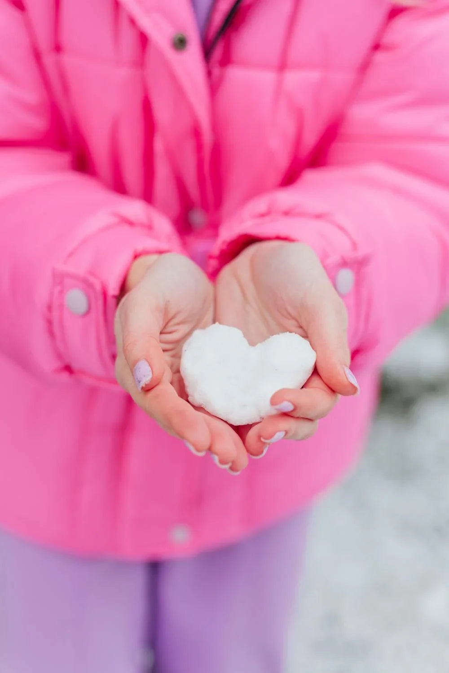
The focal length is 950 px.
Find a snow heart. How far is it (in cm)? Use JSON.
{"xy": [242, 371], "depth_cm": 59.9}
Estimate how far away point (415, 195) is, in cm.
68.5
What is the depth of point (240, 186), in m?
0.702
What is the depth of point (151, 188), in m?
0.706
